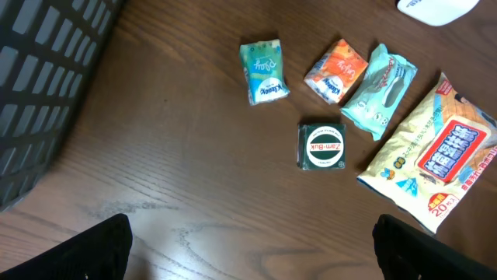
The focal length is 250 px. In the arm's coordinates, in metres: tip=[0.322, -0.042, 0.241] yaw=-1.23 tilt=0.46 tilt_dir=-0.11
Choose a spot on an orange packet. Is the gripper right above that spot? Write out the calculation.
Orange packet: pixel (337, 70)
Going straight down, the gripper lands at: (209, 157)
Gap right in the image ≈ 0.164 m
Gap up in the image ≈ 0.117 m
Image right, in the arm's axes = (cos(yaw), sin(yaw)) = (cos(-1.23), sin(-1.23)) = (0.334, -0.942)
Image up, in the arm's axes = (-sin(yaw), cos(yaw)) = (0.942, 0.334)
Move = gap right · image right + gap up · image up = 0.164 · (0.334, -0.942) + 0.117 · (0.942, 0.334) = (0.165, -0.115) m
Target = tip + move = (0.322, -0.042) + (0.165, -0.115) = (0.487, -0.157) m
Distance to move = √(0.165² + (-0.115)²) = 0.201 m
Lined up (within 0.02 m)? 0.201 ≥ 0.02, so no
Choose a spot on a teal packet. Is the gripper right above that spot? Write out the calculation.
Teal packet: pixel (370, 108)
Going straight down, the gripper lands at: (209, 157)
Gap right in the image ≈ 0.212 m
Gap up in the image ≈ 0.068 m
Image right, in the arm's axes = (cos(yaw), sin(yaw)) = (cos(-1.23), sin(-1.23)) = (0.334, -0.942)
Image up, in the arm's axes = (-sin(yaw), cos(yaw)) = (0.942, 0.334)
Move = gap right · image right + gap up · image up = 0.212 · (0.334, -0.942) + 0.068 · (0.942, 0.334) = (0.135, -0.177) m
Target = tip + move = (0.322, -0.042) + (0.135, -0.177) = (0.457, -0.219) m
Distance to move = √(0.135² + (-0.177)²) = 0.223 m
Lined up (within 0.02 m)? 0.223 ≥ 0.02, so no
